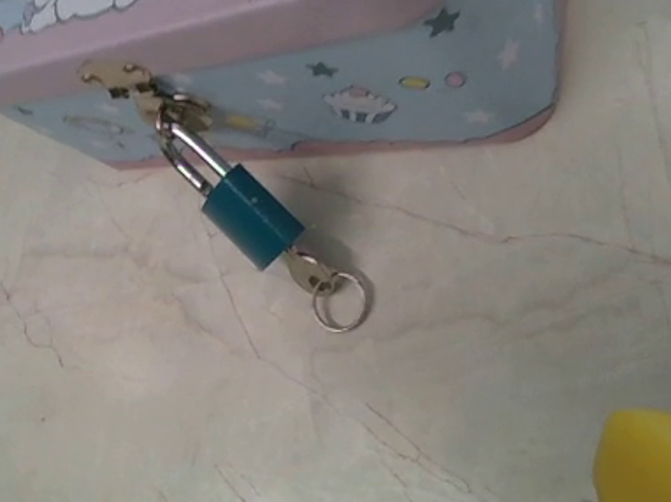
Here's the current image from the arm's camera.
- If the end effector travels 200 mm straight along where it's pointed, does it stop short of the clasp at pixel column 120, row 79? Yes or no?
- No
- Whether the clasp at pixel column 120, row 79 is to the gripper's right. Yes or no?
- No
